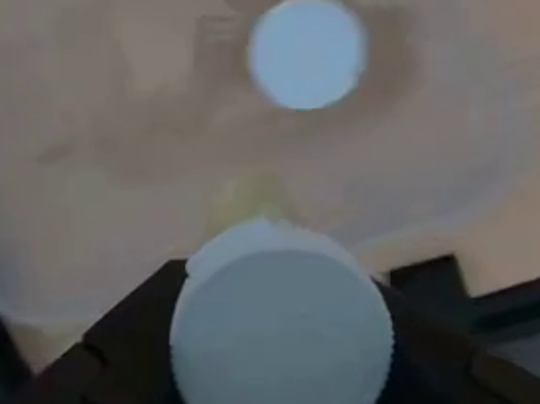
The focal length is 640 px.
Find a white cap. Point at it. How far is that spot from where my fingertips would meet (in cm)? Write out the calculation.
Where the fingertips would meet: pixel (265, 297), depth ≈ 11.0 cm
White cap: pixel (282, 328), depth ≈ 7.3 cm
Forward = object depth - fingertip depth = 7.3 - 11.0 = -3.7 cm
Right of the fingertips ≈ -0.1 cm
Down from the fingertips ≈ -0.3 cm
Total distance = √(forward² + right² + down²) = √((-3.7)² + (-0.1)² + (-0.3)²) = 3.7 cm
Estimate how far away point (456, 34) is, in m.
0.204
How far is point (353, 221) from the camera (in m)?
0.228
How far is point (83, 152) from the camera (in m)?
0.236
